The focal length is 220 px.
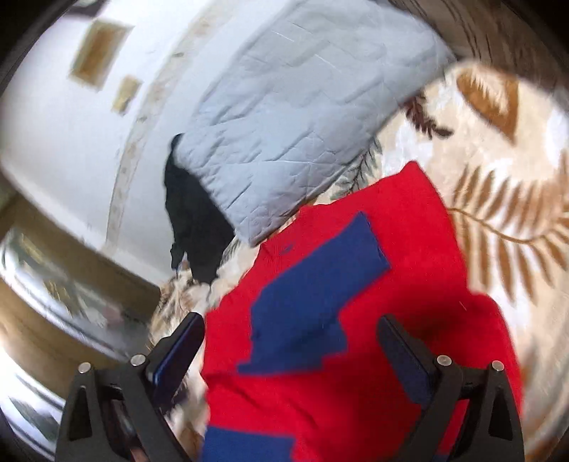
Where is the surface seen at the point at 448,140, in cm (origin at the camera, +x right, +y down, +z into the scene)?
(18.2, -12.4, 17.4)

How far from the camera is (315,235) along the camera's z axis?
0.941 feet

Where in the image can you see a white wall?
(71, 141)

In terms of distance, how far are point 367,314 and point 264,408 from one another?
165 mm

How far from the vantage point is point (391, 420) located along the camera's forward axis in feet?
0.363

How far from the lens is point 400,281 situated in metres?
0.165

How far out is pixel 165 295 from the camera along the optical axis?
32.15 inches

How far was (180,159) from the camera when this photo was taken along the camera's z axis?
1.497 ft

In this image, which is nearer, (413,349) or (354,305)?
(413,349)

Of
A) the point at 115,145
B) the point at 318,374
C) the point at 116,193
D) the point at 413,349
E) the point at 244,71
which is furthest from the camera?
the point at 116,193

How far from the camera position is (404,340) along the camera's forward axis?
0.078m

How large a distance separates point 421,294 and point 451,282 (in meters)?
0.026

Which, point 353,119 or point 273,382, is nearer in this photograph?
point 273,382

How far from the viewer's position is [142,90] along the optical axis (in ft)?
1.673

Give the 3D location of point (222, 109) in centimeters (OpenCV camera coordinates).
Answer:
(-13.2, -28.0, 35.6)

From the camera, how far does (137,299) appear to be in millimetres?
1151

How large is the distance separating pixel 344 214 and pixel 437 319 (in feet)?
0.569

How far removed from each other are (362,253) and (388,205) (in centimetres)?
6.2
